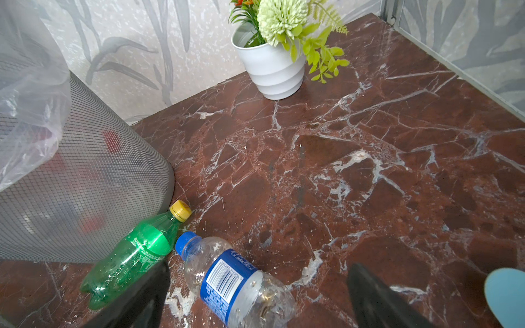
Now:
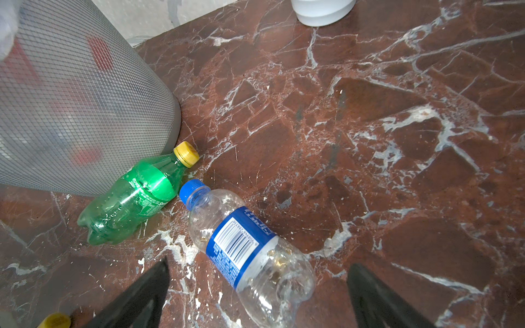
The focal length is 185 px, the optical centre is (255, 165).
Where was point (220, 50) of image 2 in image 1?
[205, 121]
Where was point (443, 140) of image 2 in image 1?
[377, 174]
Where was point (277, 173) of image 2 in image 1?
[258, 217]
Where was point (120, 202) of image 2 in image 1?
[122, 262]
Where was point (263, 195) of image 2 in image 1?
[248, 238]
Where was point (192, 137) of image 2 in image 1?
[185, 195]
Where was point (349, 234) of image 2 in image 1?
[321, 261]
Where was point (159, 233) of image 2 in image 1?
hidden
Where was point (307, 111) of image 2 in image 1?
[277, 163]
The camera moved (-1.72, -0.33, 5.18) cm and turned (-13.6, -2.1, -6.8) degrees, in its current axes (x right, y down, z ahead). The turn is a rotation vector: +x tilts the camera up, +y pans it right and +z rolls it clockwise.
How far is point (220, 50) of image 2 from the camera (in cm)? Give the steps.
Same point in image 1: (205, 121)
Lens distortion: small, but non-square pixels can throw off triangulation
Depth by eye ≈ 34.7 cm
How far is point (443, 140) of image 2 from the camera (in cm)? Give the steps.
Same point in image 1: (377, 174)
Lens distortion: small
Corrected for the turn = (377, 174) rotated by (13.6, 2.1, 6.8) degrees = (389, 145)
Disparity in x = 389 − 443 = -54 px
Pixels from centre = 389 − 255 = 134 px
Depth = (focal length × move right − pixels from centre × move ahead) ÷ disparity = (185 × (-1.72) − 134 × 5.18) ÷ (-54) = (-318.2 − 694.12) ÷ (-54) = -1012.32 ÷ (-54) = 18.7 cm
